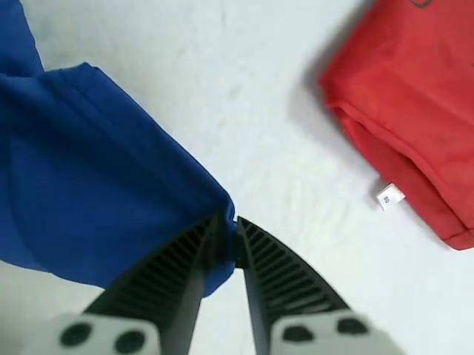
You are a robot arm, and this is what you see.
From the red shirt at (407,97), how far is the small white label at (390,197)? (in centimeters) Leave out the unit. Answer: 6.6
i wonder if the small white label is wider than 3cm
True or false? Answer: False
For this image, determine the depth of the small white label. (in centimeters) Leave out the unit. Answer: 22.4
